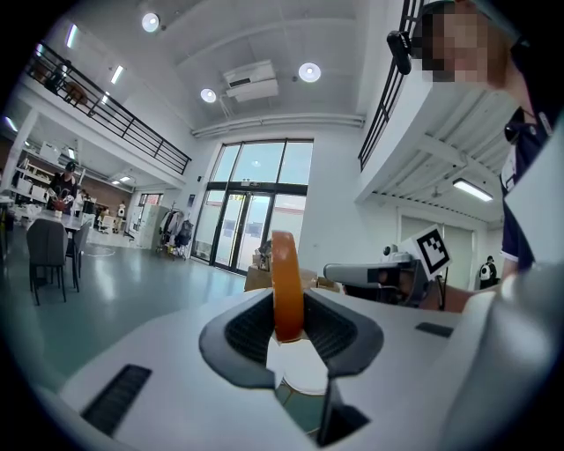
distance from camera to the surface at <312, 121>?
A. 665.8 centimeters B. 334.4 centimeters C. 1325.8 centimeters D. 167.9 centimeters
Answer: B
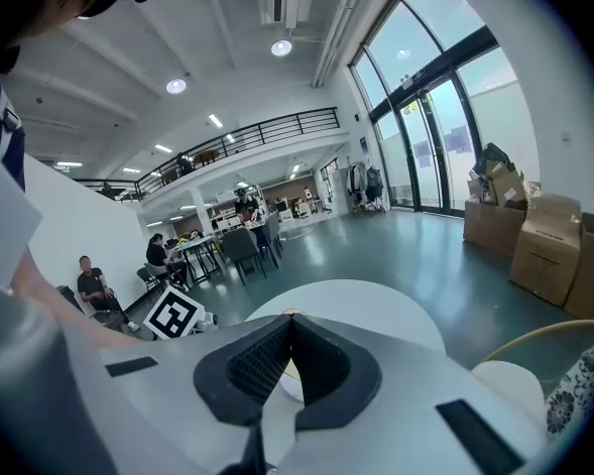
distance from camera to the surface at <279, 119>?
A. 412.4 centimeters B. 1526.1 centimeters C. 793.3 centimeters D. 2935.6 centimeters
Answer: A
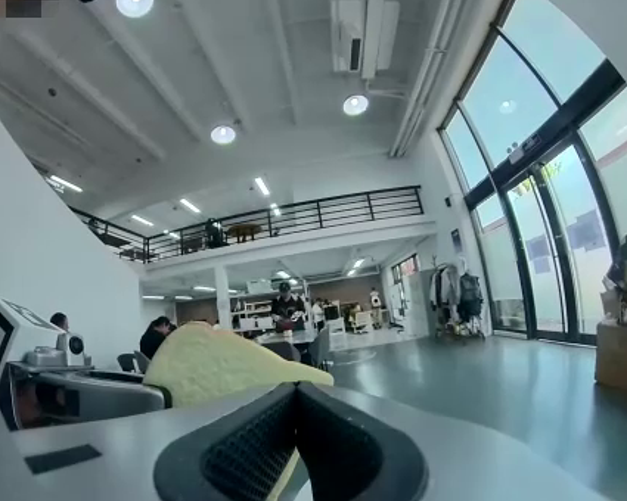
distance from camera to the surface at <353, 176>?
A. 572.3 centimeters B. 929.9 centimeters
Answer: A
